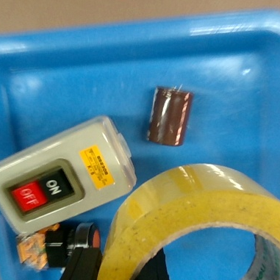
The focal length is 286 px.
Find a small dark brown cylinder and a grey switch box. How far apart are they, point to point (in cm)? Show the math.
Small dark brown cylinder: pixel (168, 117), depth ≈ 21.5 cm
Grey switch box: pixel (60, 178), depth ≈ 20.0 cm
Offset in the image plane ≈ 9.0 cm
Depth offset = 21.5 - 20.0 = 1.5 cm
Total distance = √(offset in the image plane² + depth offset²) = √(9.0² + 1.5²) = 9.1 cm
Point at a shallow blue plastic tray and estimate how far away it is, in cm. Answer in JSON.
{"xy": [243, 64], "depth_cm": 22.5}
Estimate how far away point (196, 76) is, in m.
0.230
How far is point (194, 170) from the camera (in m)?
0.133
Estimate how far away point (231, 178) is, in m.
0.122
